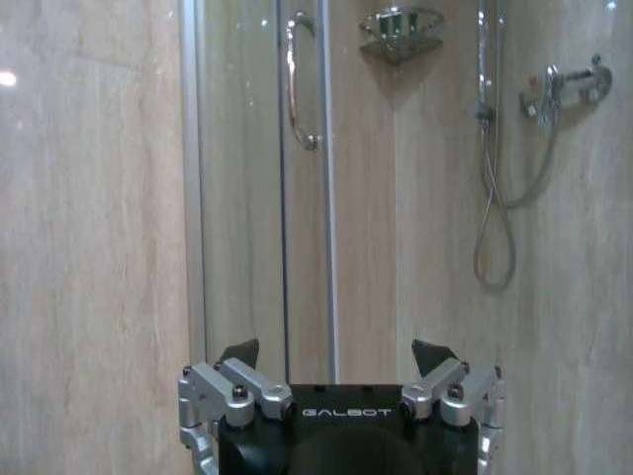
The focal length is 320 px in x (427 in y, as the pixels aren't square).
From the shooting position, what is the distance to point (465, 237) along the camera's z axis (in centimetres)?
110.9

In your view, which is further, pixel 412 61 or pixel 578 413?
pixel 412 61

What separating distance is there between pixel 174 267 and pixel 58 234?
228 millimetres

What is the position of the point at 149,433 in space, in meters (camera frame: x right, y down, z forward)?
(-0.395, 0.338, 0.755)

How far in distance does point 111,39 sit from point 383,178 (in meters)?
0.934

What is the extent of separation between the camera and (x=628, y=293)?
0.801m

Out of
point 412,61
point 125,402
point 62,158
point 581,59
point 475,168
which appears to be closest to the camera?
point 62,158

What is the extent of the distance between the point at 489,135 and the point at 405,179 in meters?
0.339

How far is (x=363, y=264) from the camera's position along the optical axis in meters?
1.215

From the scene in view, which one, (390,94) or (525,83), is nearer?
(525,83)

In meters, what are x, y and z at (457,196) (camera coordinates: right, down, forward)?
(0.498, -0.125, 1.126)

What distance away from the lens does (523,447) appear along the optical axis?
98.8cm

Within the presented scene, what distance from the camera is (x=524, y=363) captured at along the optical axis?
981mm

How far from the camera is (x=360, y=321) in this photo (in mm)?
1211

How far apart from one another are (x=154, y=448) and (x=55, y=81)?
635 mm

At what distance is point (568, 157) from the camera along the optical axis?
88.7cm

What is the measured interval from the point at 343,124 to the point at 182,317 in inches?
28.14

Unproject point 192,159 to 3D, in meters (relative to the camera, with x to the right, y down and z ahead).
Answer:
(-0.300, -0.152, 0.774)

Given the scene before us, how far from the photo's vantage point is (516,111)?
3.215 feet

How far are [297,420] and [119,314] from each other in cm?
72.5

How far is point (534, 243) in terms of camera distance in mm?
954

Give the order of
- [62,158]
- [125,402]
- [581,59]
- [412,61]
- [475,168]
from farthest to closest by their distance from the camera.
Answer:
[412,61] > [475,168] > [581,59] > [125,402] > [62,158]
